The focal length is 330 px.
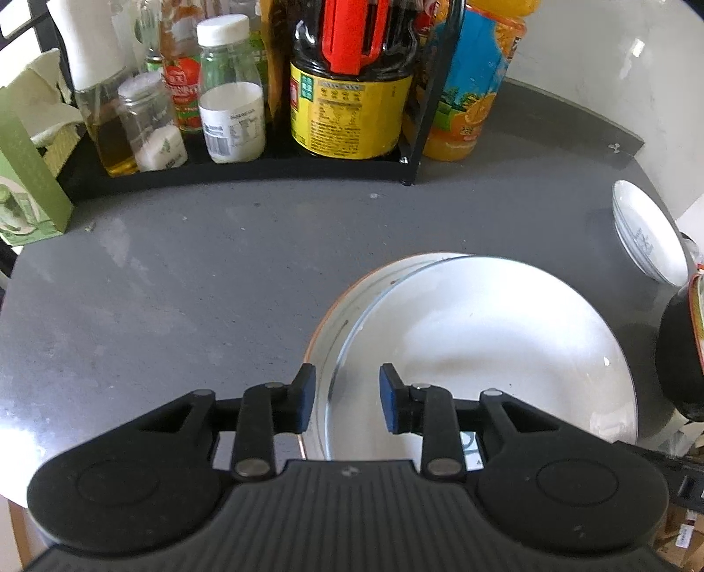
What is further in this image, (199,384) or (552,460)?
(199,384)

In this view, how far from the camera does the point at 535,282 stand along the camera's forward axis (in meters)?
0.179

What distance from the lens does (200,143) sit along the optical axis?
27.1 centimetres

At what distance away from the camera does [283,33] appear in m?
0.197

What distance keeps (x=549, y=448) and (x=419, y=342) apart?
11.6 centimetres

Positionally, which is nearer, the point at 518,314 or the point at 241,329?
the point at 518,314

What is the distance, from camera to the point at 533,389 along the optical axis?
0.176m

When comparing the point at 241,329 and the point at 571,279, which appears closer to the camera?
the point at 241,329

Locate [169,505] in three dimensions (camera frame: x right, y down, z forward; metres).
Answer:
(-0.032, 0.038, 0.043)

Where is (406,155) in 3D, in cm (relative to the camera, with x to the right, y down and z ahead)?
(5.1, -12.0, 26.6)

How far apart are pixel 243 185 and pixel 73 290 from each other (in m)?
0.182

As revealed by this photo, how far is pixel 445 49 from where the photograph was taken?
16.9cm

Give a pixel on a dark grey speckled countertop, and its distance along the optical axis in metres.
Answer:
[219,281], 0.227 metres

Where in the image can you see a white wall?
(616,56)

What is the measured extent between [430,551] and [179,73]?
1.067ft

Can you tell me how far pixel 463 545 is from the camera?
3.8 cm

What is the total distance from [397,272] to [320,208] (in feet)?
0.387

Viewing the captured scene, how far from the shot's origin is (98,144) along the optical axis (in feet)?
0.708

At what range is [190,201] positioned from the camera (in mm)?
258
